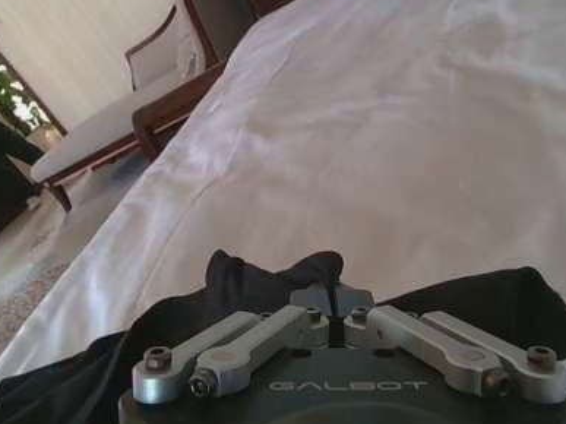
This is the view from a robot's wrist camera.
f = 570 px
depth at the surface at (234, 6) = 326.4 cm
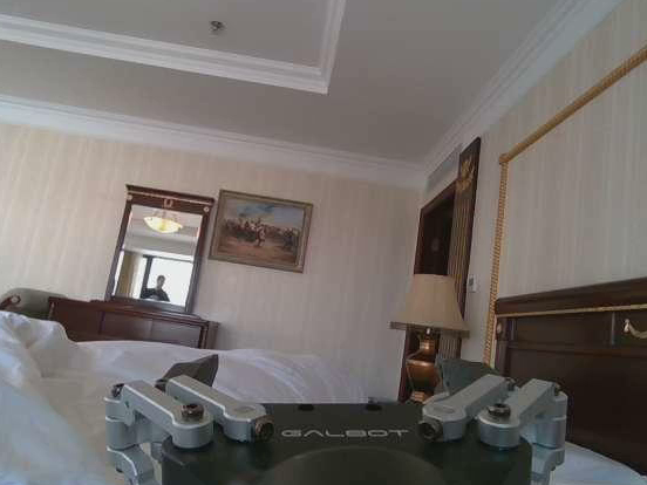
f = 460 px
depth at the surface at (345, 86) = 302.3 cm
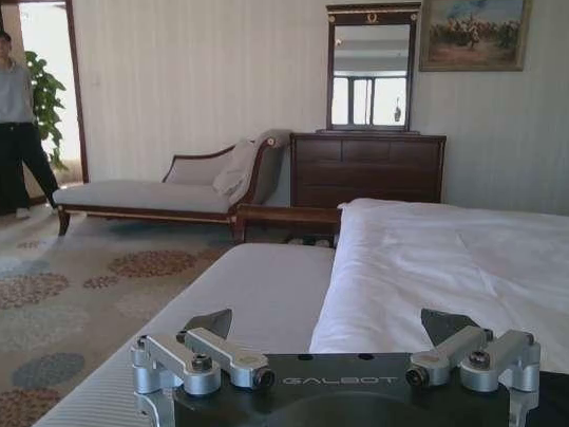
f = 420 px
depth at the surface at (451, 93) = 335.6 cm
